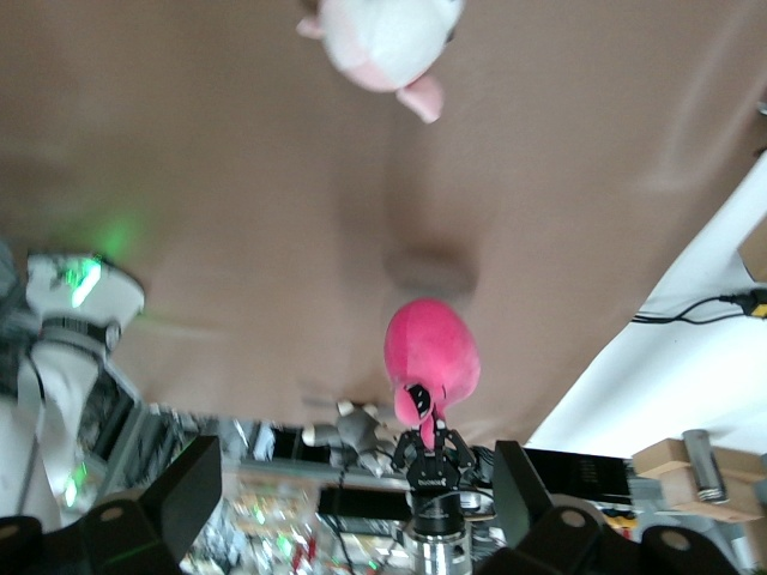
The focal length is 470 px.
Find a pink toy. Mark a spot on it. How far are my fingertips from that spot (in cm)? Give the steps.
Where the fingertips would meet: pixel (357, 468), depth: about 16.4 cm
Pink toy: pixel (429, 347), depth: about 64.6 cm
Ahead = object depth - fingertip depth = 64.6 - 16.4 = 48.2 cm
Right of the fingertips: about 6.9 cm
Down from the fingertips: about 1.5 cm
Distance = sqrt(ahead^2 + right^2 + down^2) = sqrt(48.2^2 + 6.9^2 + 1.5^2) = 48.7 cm
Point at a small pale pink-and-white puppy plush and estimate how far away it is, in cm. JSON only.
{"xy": [385, 44], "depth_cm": 36.4}
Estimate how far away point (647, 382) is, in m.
1.095
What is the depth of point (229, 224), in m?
0.772
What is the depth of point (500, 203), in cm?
68.1
